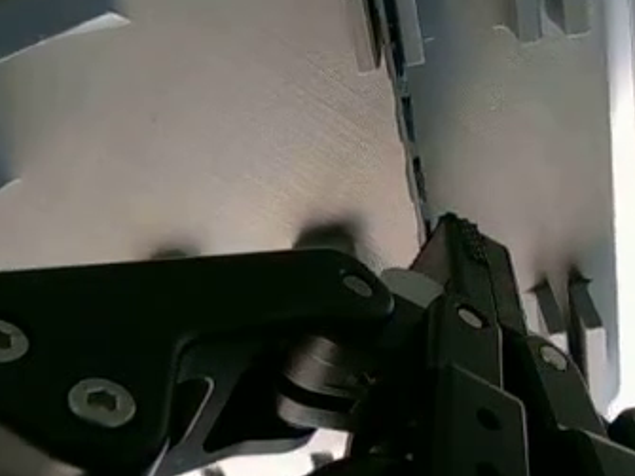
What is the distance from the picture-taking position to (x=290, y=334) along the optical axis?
106mm

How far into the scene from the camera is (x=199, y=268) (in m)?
0.107

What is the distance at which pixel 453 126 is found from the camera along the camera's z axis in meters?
0.197

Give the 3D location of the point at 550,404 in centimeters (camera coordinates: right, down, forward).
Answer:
(3.5, 2.5, 10.9)

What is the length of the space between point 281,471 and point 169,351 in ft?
0.611

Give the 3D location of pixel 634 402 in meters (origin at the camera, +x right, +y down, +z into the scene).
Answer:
(0.104, 0.054, 0.233)

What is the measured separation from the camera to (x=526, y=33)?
16.1cm

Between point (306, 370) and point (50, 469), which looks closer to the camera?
point (50, 469)

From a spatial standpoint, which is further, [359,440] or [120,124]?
[120,124]

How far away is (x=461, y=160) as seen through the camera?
0.658 feet

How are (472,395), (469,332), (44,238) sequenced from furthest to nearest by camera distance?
(44,238) → (469,332) → (472,395)

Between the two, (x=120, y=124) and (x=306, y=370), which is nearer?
(x=306, y=370)

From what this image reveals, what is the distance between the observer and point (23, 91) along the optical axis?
20.5 centimetres

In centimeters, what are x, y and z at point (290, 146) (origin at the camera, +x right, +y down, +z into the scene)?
(-0.6, -2.4, 20.4)

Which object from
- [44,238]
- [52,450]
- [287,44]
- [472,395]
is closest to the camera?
[52,450]

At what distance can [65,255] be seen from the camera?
0.225 m

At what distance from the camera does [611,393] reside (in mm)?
227

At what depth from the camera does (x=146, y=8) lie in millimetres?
193

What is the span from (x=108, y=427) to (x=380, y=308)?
50mm

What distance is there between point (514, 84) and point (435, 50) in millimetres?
22

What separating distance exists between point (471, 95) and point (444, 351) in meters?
0.101

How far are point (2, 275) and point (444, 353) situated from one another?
0.059 metres

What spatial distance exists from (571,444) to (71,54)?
0.517 feet
